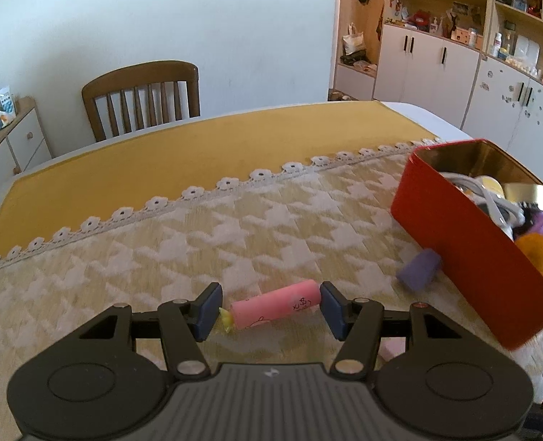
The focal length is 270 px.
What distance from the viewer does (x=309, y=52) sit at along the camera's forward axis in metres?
1.046

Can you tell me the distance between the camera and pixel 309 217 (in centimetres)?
22.8

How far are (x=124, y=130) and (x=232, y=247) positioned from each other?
0.947 metres

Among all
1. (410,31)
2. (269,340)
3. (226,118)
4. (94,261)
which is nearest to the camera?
(269,340)

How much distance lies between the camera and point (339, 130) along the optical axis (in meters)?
0.362

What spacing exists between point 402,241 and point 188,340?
19.3cm

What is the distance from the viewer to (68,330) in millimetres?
138

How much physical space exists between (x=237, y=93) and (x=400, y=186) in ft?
3.297

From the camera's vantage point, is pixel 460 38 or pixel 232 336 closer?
pixel 232 336

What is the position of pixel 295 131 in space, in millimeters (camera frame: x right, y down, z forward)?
(32, -120, 350)

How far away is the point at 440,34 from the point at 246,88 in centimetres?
201.8

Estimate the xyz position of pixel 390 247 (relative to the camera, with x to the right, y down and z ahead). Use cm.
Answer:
(9.7, 2.2, 20.5)

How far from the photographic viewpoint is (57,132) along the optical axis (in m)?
0.757

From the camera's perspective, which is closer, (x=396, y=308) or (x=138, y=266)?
(x=396, y=308)

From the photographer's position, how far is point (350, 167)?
0.288 meters

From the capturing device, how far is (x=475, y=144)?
0.795ft

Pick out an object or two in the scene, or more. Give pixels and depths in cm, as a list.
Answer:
- patterned cloth (201, 236): 20.9 cm
- pink cylinder (277, 304): 14.0 cm
- wooden chair (144, 99): 85.2 cm

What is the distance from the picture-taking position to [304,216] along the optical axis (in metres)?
0.228
